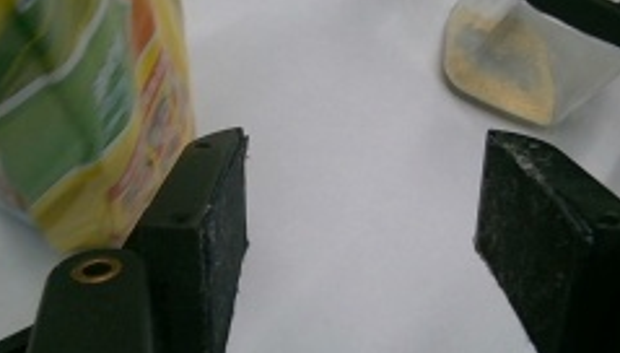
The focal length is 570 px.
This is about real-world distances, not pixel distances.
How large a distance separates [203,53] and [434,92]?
11.8cm

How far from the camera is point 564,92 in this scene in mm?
273

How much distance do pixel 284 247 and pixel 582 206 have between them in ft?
0.509

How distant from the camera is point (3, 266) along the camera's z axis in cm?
18.7

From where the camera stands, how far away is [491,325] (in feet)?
0.777

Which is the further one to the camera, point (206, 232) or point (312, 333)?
point (312, 333)

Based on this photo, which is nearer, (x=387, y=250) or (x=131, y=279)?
(x=131, y=279)

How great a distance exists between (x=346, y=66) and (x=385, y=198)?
0.073 meters

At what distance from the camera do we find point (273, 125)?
249 mm

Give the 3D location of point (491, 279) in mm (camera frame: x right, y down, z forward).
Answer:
(79, 45, 247)

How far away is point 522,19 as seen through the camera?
0.245 metres

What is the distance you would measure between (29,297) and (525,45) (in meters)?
0.226

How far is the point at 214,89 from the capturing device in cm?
24.8

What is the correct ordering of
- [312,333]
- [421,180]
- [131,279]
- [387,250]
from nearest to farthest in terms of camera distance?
[131,279] → [312,333] → [387,250] → [421,180]

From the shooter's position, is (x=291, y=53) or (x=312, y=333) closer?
(x=312, y=333)

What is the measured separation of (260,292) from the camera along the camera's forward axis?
212 millimetres

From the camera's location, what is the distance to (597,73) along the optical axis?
0.844 ft

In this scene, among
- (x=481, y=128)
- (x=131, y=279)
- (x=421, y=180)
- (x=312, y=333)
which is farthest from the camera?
(x=481, y=128)

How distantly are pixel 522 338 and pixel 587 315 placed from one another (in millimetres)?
178

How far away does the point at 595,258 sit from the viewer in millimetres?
73

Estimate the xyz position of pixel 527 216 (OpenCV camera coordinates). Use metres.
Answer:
(0.034, 0.006, 0.089)

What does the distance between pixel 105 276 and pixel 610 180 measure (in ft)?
0.979

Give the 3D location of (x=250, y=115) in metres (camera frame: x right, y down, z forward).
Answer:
(-0.026, -0.027, 0.247)
